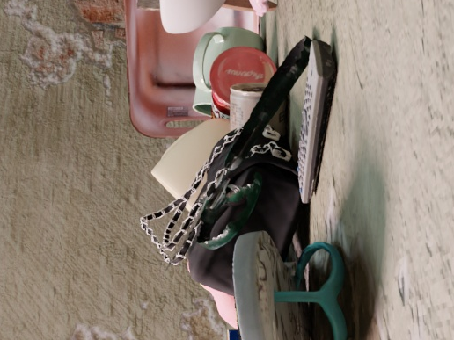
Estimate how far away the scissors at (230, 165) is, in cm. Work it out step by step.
Edge pixels: (311, 41), (144, 231)
Actual size across the view ≈ 16.5 cm
Apparent size = √((311 - 144)² + (231 - 41)²) = 253 px
Focal length ≈ 810 px
Distance from the camera = focal length · actual size / apparent size = 810 · 16.5 / 253 = 52.8 cm
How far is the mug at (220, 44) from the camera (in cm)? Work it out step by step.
Edge pixels: (254, 32), (193, 108)
Actual size across the view ≈ 12.0 cm
Apparent size = √((254 - 193)² + (108 - 32)²) = 97 px
Distance from the camera = focal length · actual size / apparent size = 810 · 12.0 / 97 = 100.2 cm
